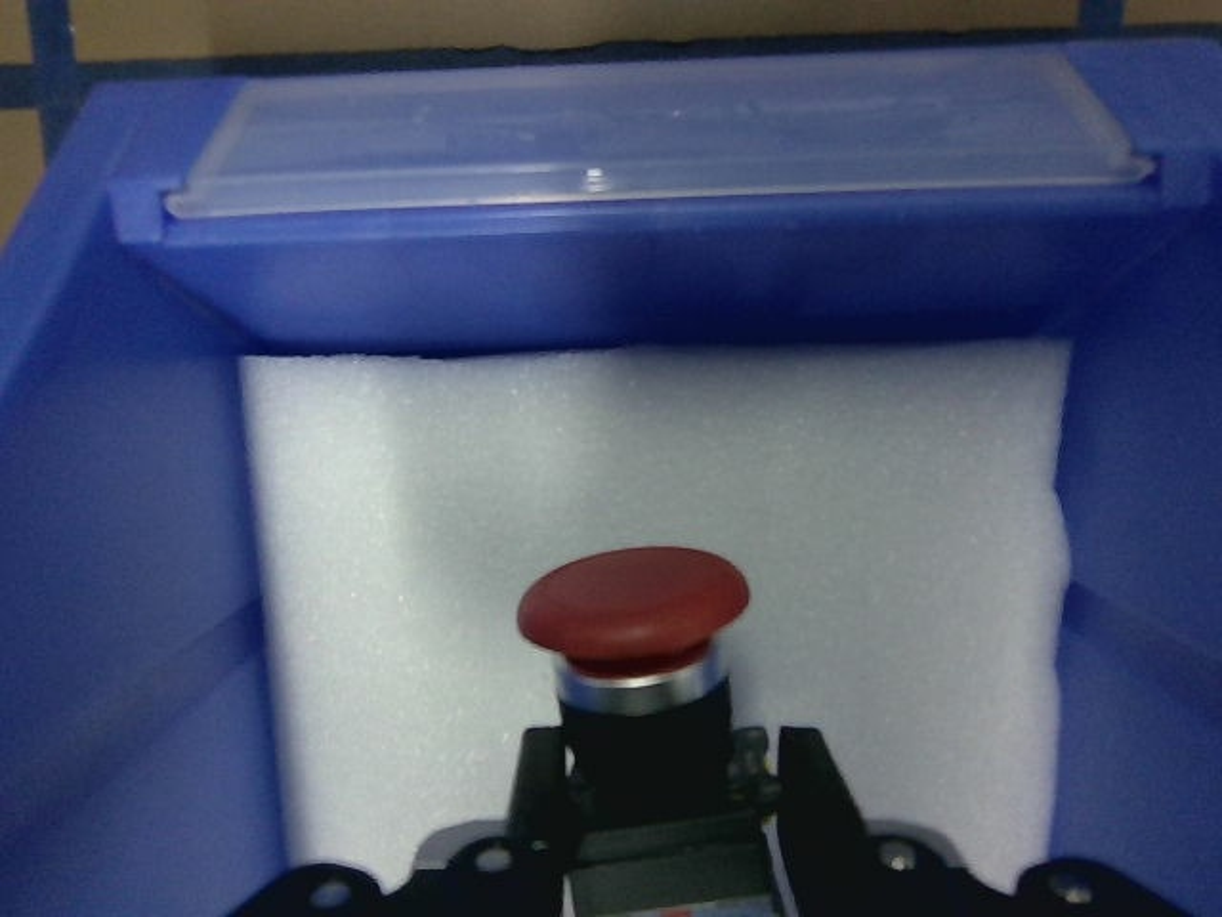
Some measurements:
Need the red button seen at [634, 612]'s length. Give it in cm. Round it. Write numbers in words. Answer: four centimetres
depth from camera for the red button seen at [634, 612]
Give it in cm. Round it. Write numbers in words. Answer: fifteen centimetres
